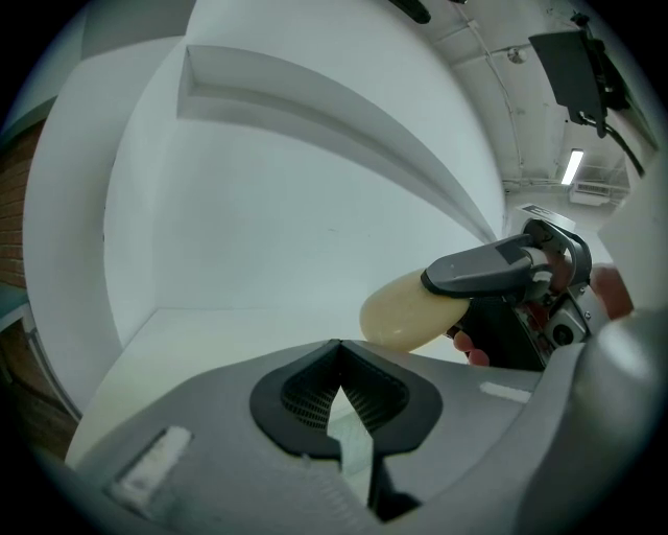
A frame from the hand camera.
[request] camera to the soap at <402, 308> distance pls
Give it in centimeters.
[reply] roughly 10.4 centimeters
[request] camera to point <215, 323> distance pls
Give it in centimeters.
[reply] roughly 36.3 centimeters
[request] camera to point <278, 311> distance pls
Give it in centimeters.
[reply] roughly 49.1 centimeters
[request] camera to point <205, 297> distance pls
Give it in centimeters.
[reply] roughly 38.6 centimeters
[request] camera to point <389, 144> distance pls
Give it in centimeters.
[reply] roughly 59.6 centimeters
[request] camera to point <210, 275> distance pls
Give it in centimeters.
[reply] roughly 38.8 centimeters
